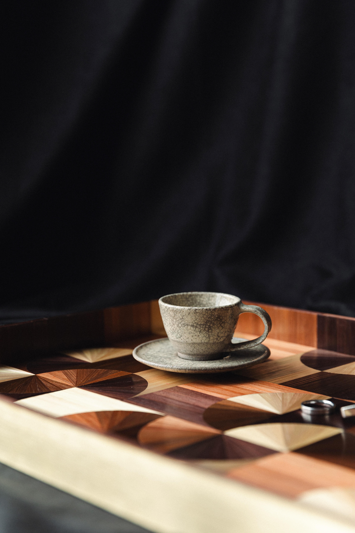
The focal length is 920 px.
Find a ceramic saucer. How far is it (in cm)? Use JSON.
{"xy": [176, 364], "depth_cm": 89.6}
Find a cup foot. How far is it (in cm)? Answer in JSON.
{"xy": [203, 357], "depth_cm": 91.4}
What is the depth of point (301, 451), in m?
0.729
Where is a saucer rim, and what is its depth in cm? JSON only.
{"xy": [203, 362], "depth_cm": 90.5}
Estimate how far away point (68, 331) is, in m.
1.017
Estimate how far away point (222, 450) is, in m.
0.729
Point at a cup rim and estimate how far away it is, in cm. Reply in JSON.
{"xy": [199, 292], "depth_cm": 97.0}
